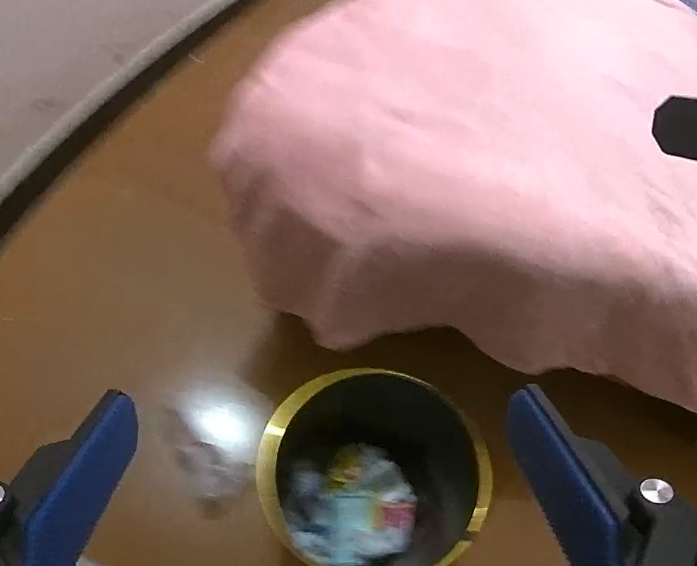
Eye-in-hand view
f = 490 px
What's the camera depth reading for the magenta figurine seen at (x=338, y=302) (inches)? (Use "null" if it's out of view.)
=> null
The scrap seen at (x=208, y=459) is less than 19 inches from camera, true? Write 1 for yes and 0 for no. (Use "null" if it's out of view.)
=> 0
Please report the distance between the lens and the bin seen at (x=375, y=475). Report lengths in inches. (Use "null" if it's out of view.)
=> The z-distance from the camera to the bin seen at (x=375, y=475) is 25.8 inches.
what is distance of the floor seen at (x=125, y=253) to the camera
Report lengths in inches. (Use "null" if it's out of view.)
=> The distance between the lens and the floor seen at (x=125, y=253) is 34.3 inches.
